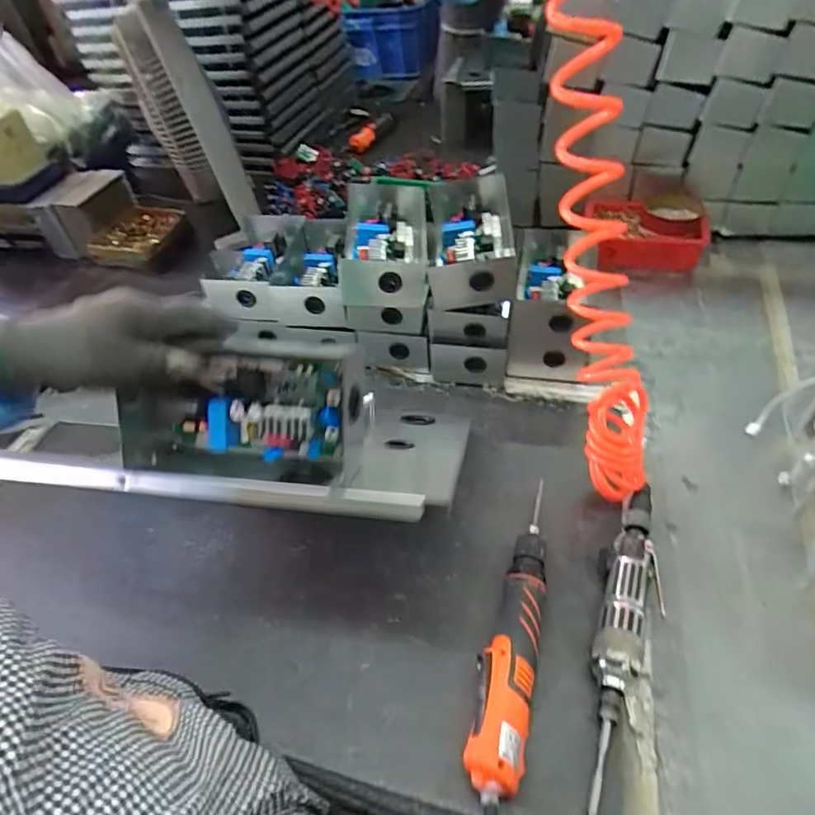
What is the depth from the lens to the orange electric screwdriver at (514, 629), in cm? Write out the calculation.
Opposite edges: (539, 481), (498, 811)
Actual span across the view ≈ 31.7 cm
Span in pixels = √((539 - 498)² + (811 - 481)²) = 333 px
Focal length ≈ 530 px
Depth = focal length × actual span / span in pixels = 530 × 31.7 / 333 = 50.5 cm
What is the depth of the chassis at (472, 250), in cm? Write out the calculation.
Opposite edges: (478, 175), (478, 307)
Actual span across the view ≈ 17.5 cm
Span in pixels = 307 - 175 = 132 px
Depth = focal length × actual span / span in pixels = 530 × 17.5 / 132 = 70.3 cm
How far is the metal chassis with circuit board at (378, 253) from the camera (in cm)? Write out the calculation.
Opposite edges: (383, 184), (383, 307)
Actual span across the view ≈ 16.7 cm
Span in pixels = 307 - 184 = 123 px
Depth = focal length × actual span / span in pixels = 530 × 16.7 / 123 = 72.0 cm
